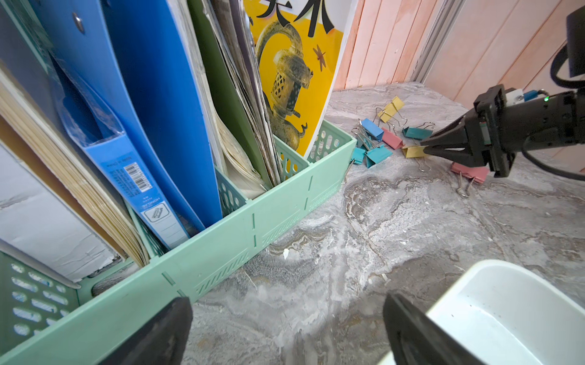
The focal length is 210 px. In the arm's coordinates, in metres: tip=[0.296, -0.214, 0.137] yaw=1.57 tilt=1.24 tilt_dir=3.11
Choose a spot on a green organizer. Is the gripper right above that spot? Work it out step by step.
Green organizer: pixel (183, 272)
Going straight down, the gripper lands at: (277, 349)
Gap right in the image ≈ -0.079 m
Gap up in the image ≈ 0.038 m
Image right, in the arm's axes = (cos(yaw), sin(yaw)) = (cos(1.57), sin(1.57)) = (0.001, 1.000)
Image up, in the arm's axes = (-sin(yaw), cos(yaw)) = (-1.000, 0.001)
Move = gap right * image right + gap up * image up = -0.079 * (0.001, 1.000) + 0.038 * (-1.000, 0.001) = (-0.038, -0.079) m
Target = tip + move = (0.296, -0.214) + (-0.038, -0.079) = (0.258, -0.293) m
Distance to move = sqrt((-0.038)^2 + (-0.079)^2) = 0.088 m
Lined up (within 0.02 m)? 0.088 >= 0.02, so no
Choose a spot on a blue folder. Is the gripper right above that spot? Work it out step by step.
Blue folder: pixel (94, 42)
Going straight down, the gripper lands at: (277, 349)
Gap right in the image ≈ -0.089 m
Gap up in the image ≈ 0.074 m
Image right, in the arm's axes = (cos(yaw), sin(yaw)) = (cos(1.57), sin(1.57)) = (0.001, 1.000)
Image up, in the arm's axes = (-sin(yaw), cos(yaw)) = (-1.000, 0.001)
Move = gap right * image right + gap up * image up = -0.089 * (0.001, 1.000) + 0.074 * (-1.000, 0.001) = (-0.074, -0.089) m
Target = tip + move = (0.296, -0.214) + (-0.074, -0.089) = (0.222, -0.303) m
Distance to move = sqrt((-0.074)^2 + (-0.089)^2) = 0.116 m
Lined up (within 0.02 m)? 0.116 >= 0.02, so no
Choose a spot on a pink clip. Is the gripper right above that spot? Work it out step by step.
Pink clip: pixel (478, 172)
Going straight down, the gripper lands at: (277, 349)
Gap right in the image ≈ 0.344 m
Gap up in the image ≈ 0.233 m
Image right, in the arm's axes = (cos(yaw), sin(yaw)) = (cos(1.57), sin(1.57)) = (0.001, 1.000)
Image up, in the arm's axes = (-sin(yaw), cos(yaw)) = (-1.000, 0.001)
Move = gap right * image right + gap up * image up = 0.344 * (0.001, 1.000) + 0.233 * (-1.000, 0.001) = (-0.233, 0.344) m
Target = tip + move = (0.296, -0.214) + (-0.233, 0.344) = (0.063, 0.130) m
Distance to move = sqrt((-0.233)^2 + 0.344^2) = 0.415 m
Lined up (within 0.02 m)? 0.415 >= 0.02, so no
